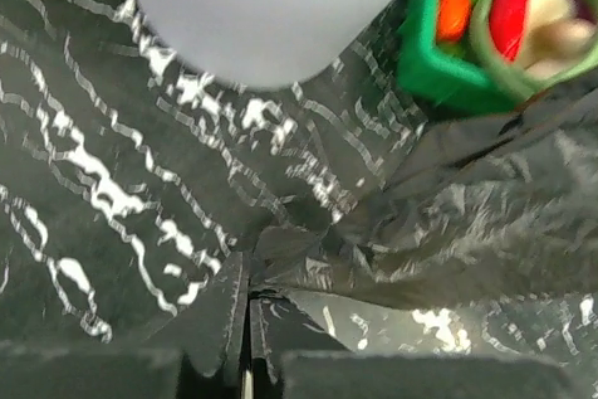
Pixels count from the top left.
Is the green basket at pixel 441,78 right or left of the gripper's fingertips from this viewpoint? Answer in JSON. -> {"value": "right"}
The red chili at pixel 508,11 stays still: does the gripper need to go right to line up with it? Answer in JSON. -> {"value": true}
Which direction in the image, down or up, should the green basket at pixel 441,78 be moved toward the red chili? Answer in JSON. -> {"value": "up"}
